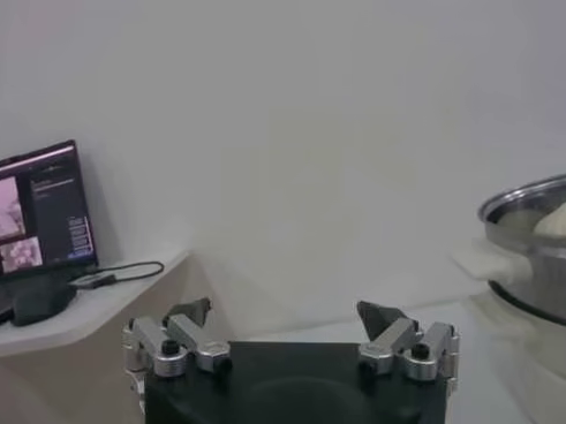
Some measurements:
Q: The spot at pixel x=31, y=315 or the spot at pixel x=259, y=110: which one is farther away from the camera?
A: the spot at pixel x=259, y=110
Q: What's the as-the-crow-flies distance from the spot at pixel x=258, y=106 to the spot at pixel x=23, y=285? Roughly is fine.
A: 56 cm
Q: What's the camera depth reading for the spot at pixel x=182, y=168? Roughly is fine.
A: 74 cm
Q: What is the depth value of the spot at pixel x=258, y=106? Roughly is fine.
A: 70 cm
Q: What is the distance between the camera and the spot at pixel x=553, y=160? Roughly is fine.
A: 63 cm
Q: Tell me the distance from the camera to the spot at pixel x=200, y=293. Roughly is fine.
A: 76 cm
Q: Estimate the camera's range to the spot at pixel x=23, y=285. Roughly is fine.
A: 70 cm
